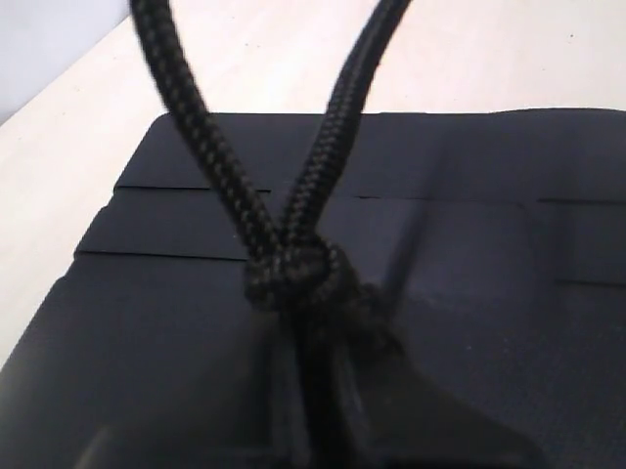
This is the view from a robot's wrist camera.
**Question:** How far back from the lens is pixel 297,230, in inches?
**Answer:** That's 4.5 in.

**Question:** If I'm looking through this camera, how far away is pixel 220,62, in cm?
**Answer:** Pixel 220,62 sits about 44.1 cm away.

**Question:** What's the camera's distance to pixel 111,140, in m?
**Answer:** Maybe 0.380 m.

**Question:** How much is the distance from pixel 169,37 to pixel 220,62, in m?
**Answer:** About 0.355 m.

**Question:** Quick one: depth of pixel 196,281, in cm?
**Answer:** Somewhere near 18.6 cm.

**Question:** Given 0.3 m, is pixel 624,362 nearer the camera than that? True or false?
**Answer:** true

